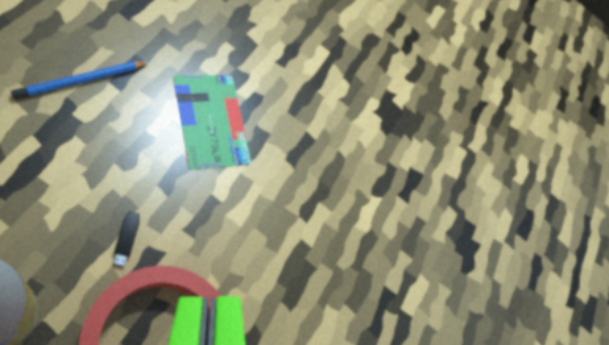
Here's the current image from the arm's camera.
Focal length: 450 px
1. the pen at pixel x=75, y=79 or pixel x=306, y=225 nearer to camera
the pen at pixel x=75, y=79
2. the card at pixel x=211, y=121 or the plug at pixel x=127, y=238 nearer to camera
the plug
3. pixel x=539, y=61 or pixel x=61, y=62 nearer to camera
pixel x=61, y=62
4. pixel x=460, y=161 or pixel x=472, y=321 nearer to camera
pixel x=472, y=321
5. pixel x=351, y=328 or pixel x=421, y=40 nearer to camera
pixel x=351, y=328
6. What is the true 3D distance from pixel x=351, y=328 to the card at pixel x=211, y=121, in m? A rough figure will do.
roughly 0.20 m
